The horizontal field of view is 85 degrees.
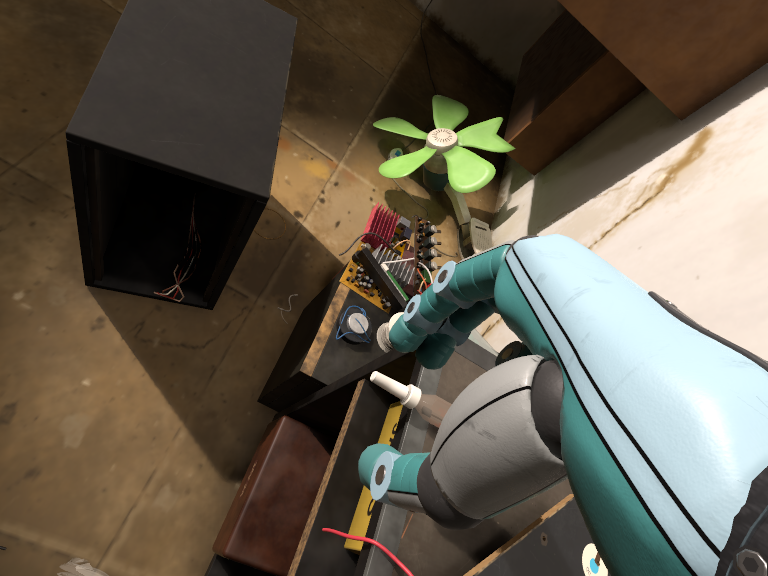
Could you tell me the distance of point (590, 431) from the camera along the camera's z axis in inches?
2.97

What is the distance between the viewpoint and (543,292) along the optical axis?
108 millimetres

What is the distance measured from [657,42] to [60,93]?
0.961 meters

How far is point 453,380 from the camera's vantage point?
31.3cm

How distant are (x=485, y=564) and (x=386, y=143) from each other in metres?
0.993

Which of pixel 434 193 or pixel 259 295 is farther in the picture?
pixel 434 193

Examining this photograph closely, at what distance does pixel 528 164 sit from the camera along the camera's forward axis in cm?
107.6

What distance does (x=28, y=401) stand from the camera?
1.731 ft

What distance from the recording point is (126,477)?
21.49 inches

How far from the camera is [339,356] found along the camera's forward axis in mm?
544

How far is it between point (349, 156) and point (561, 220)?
49.2 cm

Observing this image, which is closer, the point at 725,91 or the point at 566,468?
the point at 566,468

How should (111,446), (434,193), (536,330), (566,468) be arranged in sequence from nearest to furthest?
1. (566,468)
2. (536,330)
3. (111,446)
4. (434,193)

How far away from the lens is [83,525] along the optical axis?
0.507m

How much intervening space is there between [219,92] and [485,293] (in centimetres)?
42.6

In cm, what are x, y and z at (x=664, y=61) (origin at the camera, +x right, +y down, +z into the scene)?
(44.0, -35.5, 66.2)

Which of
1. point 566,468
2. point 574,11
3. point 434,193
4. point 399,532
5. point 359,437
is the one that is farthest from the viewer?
point 434,193

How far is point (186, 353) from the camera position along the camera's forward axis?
641 mm

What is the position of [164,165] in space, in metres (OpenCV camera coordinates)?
(-0.204, -0.114, 0.393)

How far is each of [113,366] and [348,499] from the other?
0.417 m

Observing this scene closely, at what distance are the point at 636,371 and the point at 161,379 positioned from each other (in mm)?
660

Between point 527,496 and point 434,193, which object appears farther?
point 434,193

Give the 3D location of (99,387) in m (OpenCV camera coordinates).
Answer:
(-0.384, 0.134, 0.570)
